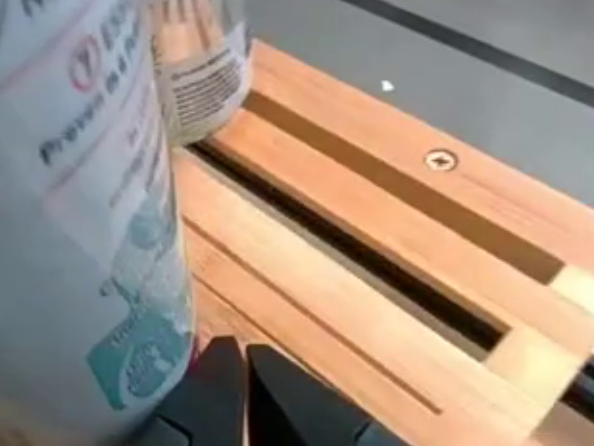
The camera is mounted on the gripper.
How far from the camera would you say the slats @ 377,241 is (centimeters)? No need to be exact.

16 centimeters.

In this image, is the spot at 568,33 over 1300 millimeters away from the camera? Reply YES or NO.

YES.

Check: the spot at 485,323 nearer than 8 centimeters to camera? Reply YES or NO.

NO.

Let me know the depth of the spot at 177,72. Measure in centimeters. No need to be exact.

16 centimeters.

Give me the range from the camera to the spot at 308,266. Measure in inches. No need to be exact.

6 inches.

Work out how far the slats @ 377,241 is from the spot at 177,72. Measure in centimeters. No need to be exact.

7 centimeters.

